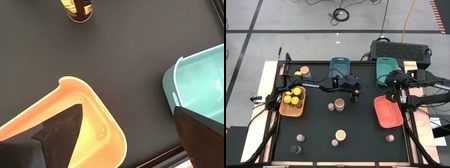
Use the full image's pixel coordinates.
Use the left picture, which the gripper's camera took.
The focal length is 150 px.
In the photo, does the teal bin seen at (217, 84) appear to the left of the hand? (Y/N)
N.

Along the gripper's forward direction, how far do the fingertips have left to the teal bin seen at (217, 84)? No need to be exact. Tell me briefly.
Approximately 19 centimeters.

